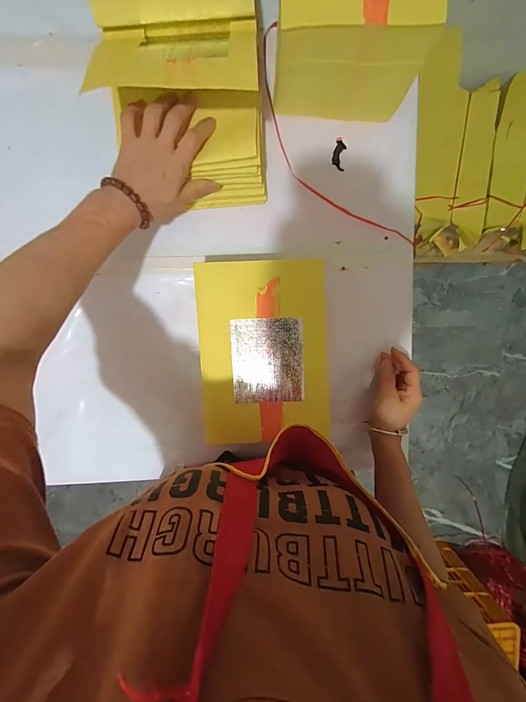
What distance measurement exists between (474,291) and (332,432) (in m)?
1.305

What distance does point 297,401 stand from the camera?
39.1cm

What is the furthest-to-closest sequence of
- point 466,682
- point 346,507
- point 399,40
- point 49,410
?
point 49,410 > point 399,40 > point 346,507 > point 466,682

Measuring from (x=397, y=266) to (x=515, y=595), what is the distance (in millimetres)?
1850

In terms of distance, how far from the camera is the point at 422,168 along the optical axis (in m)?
1.021

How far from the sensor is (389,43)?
314 millimetres

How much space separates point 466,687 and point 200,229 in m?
0.477

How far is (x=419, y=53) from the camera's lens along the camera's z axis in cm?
32.2

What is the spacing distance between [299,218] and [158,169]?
0.189m

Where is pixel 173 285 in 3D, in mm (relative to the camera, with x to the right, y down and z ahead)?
(-130, -95, 449)

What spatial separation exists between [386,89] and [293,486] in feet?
1.487

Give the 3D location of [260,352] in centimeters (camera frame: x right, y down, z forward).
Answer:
(-0.3, 0.1, 39.0)

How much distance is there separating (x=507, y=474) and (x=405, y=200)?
1610mm

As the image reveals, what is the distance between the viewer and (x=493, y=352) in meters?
1.395

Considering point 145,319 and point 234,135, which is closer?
point 234,135

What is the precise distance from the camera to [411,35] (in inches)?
11.99

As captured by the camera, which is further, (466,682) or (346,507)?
(346,507)

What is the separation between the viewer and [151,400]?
45.8 centimetres

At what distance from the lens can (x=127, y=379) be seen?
1.467 feet

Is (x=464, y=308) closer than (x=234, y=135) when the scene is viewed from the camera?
No

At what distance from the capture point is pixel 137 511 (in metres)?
0.207

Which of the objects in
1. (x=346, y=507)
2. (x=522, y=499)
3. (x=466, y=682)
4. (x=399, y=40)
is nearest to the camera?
(x=466, y=682)

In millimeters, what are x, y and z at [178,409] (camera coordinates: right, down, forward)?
(-128, 88, 468)
